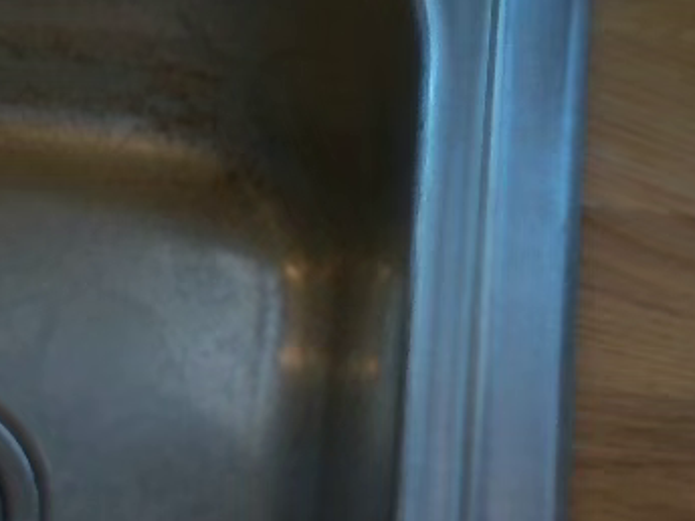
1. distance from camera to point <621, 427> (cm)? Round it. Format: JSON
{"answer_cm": 32}
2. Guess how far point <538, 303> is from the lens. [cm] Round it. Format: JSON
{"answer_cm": 31}
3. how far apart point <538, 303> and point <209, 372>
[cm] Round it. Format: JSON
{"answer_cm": 9}
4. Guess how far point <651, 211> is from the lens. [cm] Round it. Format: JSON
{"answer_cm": 34}
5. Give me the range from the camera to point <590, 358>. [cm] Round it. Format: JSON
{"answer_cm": 32}
